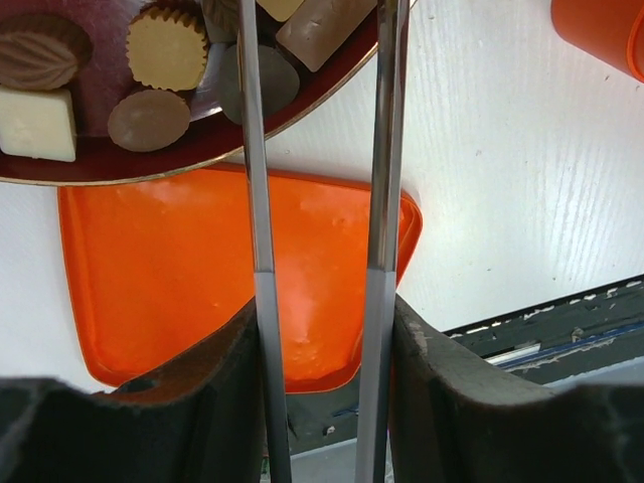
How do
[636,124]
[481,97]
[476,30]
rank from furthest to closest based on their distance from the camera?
[636,124], [481,97], [476,30]

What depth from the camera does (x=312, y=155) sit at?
0.22m

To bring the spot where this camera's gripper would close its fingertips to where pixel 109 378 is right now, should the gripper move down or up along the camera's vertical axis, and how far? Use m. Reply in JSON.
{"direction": "down", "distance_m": 0.076}

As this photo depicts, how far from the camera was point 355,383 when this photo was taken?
13.90 inches

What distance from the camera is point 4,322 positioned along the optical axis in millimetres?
266

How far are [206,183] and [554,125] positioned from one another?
0.18m

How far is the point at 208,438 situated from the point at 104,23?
0.544 ft

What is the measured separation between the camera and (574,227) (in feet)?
0.91

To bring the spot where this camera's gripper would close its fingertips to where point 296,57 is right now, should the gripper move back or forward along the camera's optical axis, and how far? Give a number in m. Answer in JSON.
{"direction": "forward", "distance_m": 0.023}

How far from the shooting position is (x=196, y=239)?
23.9 cm

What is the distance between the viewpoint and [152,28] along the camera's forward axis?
6.07 inches

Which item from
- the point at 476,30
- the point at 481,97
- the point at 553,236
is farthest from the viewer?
the point at 553,236

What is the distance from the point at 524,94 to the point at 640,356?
31.9 centimetres

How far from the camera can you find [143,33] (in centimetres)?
15.5

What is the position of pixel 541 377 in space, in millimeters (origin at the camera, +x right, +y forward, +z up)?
(200, 388, -124)

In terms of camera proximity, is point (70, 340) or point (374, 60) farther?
point (70, 340)

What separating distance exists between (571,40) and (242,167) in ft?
0.53

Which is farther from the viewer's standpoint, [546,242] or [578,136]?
[546,242]

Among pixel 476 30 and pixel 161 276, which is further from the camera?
pixel 161 276

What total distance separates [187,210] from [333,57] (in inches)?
4.19

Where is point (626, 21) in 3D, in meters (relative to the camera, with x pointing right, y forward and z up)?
(0.106, 0.148, 0.077)

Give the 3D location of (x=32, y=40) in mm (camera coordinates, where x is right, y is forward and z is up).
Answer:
(-103, 156, 71)

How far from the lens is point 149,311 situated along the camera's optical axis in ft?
0.89

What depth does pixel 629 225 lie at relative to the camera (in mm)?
283

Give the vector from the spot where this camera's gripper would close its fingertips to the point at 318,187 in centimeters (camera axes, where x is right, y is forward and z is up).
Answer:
(-0.4, 7.6, 4.7)

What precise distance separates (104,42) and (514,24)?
6.81 inches

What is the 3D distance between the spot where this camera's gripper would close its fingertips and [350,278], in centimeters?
12.5
